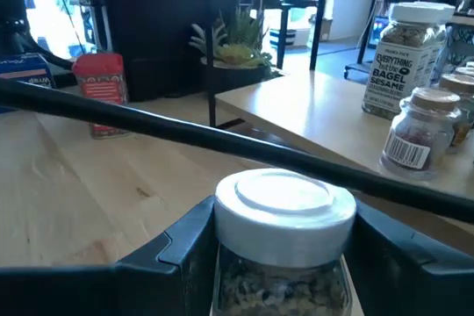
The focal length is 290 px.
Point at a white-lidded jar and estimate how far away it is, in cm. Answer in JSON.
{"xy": [284, 213], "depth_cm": 7.5}
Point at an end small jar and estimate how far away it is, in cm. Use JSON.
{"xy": [420, 132], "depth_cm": 19.6}
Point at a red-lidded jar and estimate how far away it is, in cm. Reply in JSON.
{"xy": [96, 67], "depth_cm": 29.4}
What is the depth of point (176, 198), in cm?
24.7
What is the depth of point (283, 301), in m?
0.076
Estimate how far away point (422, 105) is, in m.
0.191
